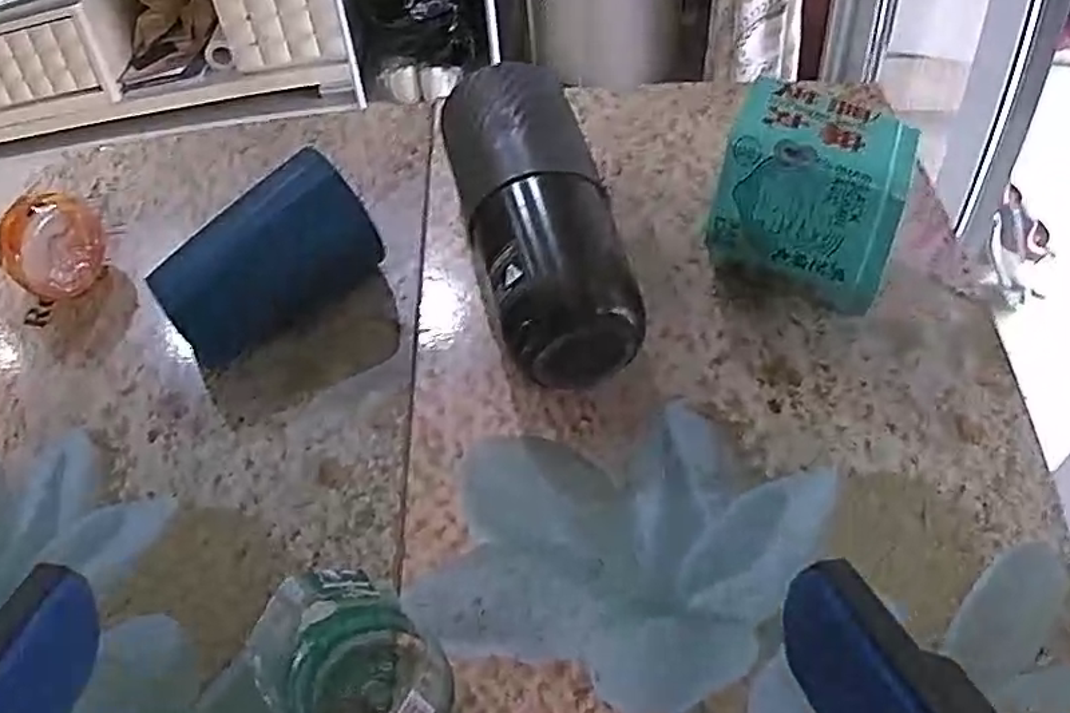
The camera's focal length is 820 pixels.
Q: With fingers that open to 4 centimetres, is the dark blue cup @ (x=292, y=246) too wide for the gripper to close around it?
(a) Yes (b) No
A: a
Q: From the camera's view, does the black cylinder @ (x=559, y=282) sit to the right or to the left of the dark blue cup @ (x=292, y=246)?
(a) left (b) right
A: b
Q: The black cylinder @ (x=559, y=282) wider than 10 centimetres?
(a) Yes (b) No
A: b
